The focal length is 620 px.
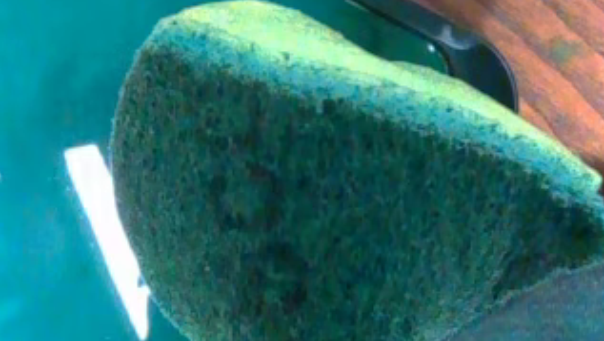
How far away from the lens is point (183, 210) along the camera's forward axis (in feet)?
0.261

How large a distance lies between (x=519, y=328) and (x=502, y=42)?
0.367 feet

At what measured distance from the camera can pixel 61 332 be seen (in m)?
0.232

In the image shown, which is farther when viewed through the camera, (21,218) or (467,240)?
(21,218)

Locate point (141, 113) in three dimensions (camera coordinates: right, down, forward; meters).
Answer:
(-0.022, -0.008, 0.084)

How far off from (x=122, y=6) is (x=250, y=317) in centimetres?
14.1

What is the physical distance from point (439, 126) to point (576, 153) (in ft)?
0.561

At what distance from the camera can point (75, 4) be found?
0.189 metres

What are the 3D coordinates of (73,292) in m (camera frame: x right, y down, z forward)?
(-0.084, 0.045, 0.226)

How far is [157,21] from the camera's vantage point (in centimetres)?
19.3

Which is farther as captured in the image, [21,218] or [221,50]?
[21,218]

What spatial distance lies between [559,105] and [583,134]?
0.61 inches

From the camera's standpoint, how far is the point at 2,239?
8.49 inches

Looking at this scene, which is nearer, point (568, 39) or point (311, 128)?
point (311, 128)

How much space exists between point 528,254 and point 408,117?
0.024 metres

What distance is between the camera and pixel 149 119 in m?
0.084

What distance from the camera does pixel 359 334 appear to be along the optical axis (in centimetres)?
7.5

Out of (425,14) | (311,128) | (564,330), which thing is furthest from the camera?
(564,330)

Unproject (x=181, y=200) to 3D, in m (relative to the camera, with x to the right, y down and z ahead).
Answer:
(-0.015, 0.004, 0.080)

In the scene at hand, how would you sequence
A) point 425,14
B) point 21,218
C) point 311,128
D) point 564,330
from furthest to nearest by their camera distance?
1. point 564,330
2. point 21,218
3. point 425,14
4. point 311,128

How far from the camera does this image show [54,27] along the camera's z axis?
0.191 meters

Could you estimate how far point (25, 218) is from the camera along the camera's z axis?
0.213 meters
